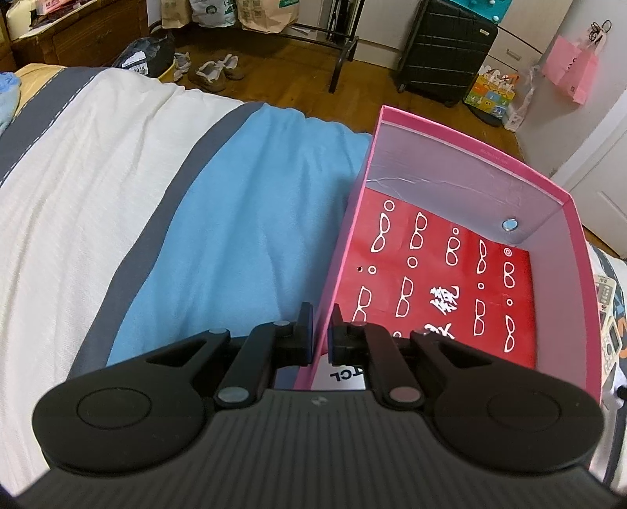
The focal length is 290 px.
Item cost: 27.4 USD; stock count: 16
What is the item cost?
27.4 USD

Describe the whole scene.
A black gripper reaches toward an open pink box resting on a bed with blue, white and grey striped bedding. Inside the box is a red sheet printed with white glasses shapes. Behind the bed, shoes, bags and a black suitcase sit on a wooden floor.

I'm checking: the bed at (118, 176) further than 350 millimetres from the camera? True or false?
False

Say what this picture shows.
The picture shows a black gripper in front of an open pink box with a red patterned sheet inside, on a striped bed in a room.

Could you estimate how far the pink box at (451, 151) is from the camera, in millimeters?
Somewhere near 212 millimetres.

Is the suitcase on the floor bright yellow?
No, the suitcase is black.

